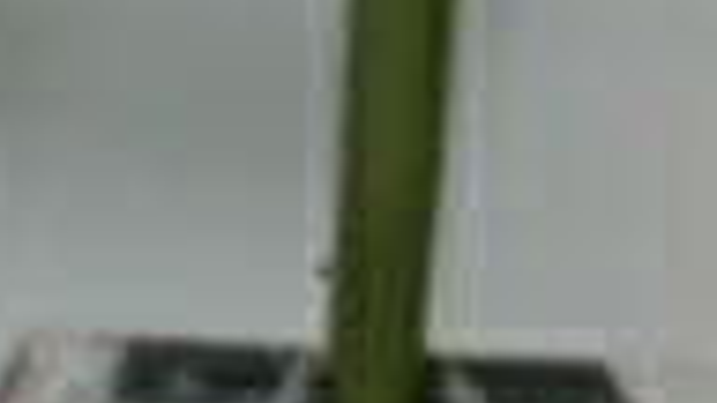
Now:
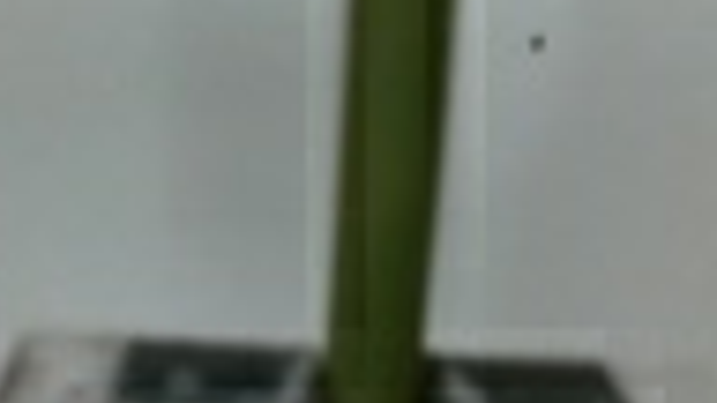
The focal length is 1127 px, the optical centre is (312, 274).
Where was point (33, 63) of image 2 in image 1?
out of view
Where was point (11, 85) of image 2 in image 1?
out of view
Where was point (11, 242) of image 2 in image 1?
out of view
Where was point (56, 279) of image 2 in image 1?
out of view
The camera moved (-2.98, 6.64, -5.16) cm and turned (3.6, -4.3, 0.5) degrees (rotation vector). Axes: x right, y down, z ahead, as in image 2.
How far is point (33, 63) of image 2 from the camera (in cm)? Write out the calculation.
In image 1: out of view, so can't triangulate
Depth by eye ≈ 26.9 cm
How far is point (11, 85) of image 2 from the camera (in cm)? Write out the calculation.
In image 1: out of view, so can't triangulate
Depth by eye ≈ 27.1 cm
